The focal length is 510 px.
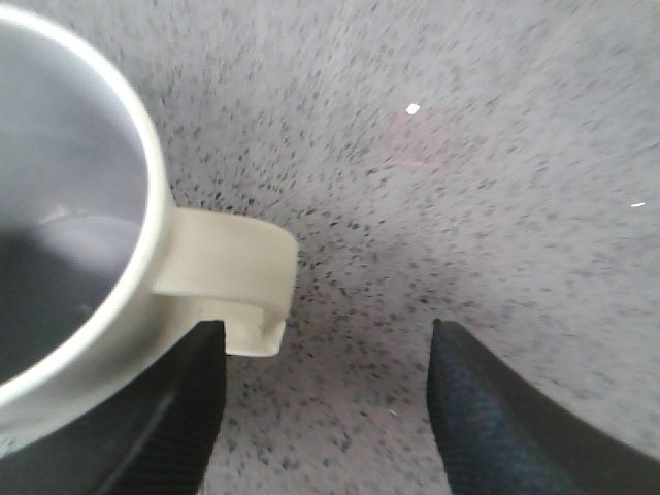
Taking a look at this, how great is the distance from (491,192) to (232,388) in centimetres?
13.0

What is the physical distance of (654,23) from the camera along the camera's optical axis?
0.857 feet

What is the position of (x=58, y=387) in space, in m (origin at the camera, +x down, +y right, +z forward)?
(0.028, -0.050, 0.096)

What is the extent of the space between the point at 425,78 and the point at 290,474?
0.17 metres

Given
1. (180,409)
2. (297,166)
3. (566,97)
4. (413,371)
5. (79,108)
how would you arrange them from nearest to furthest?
(180,409), (79,108), (413,371), (297,166), (566,97)

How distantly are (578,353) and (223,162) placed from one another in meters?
0.16

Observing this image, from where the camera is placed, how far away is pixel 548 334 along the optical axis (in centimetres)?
19.6

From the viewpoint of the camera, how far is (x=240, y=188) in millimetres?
201

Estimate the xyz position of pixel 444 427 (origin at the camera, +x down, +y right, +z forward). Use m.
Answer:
(0.039, 0.024, 0.104)

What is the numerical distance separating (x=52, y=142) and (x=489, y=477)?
0.15 metres

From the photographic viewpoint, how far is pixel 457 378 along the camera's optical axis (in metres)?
0.10

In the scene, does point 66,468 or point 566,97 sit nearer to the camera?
point 66,468

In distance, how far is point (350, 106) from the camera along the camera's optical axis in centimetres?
22.0

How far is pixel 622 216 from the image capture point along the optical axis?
0.22 metres

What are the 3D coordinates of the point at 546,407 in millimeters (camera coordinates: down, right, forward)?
(27, 34, 79)

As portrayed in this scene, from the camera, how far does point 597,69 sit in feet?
0.81

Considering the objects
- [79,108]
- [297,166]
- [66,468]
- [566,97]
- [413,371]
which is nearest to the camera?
[66,468]

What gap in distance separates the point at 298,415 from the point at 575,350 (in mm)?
108

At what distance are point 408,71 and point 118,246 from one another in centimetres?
14.5

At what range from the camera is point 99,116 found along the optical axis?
137 mm

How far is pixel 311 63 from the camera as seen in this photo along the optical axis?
0.741 feet

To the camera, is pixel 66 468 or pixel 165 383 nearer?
pixel 66 468
